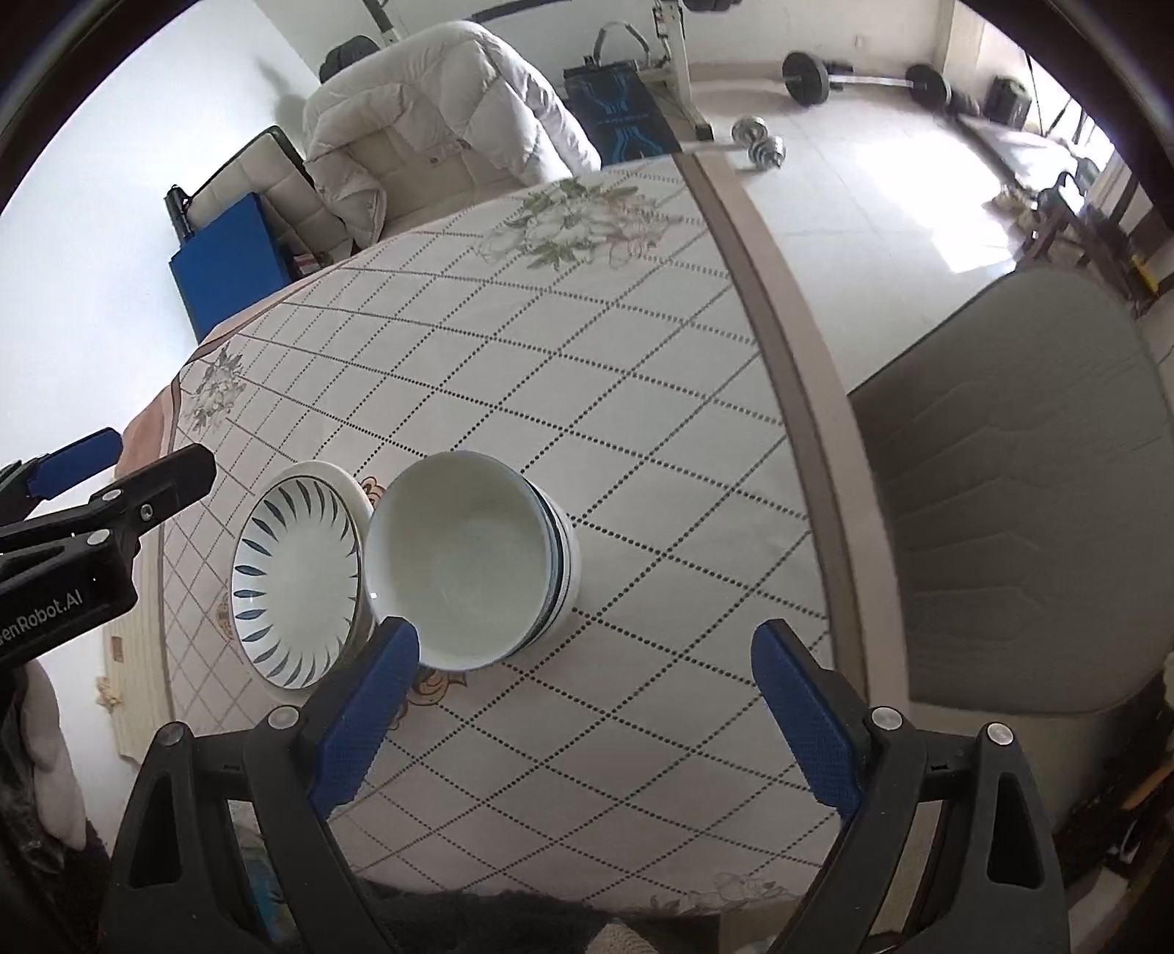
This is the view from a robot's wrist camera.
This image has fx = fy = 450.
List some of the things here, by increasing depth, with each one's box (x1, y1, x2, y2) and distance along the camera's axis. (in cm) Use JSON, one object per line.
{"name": "white bowl", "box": [364, 451, 579, 671], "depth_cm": 27.4}
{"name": "white bowl", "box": [230, 461, 371, 703], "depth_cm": 32.7}
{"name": "silver dumbbell", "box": [748, 136, 786, 171], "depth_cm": 109.7}
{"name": "silver dumbbell", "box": [732, 115, 769, 148], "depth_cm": 112.6}

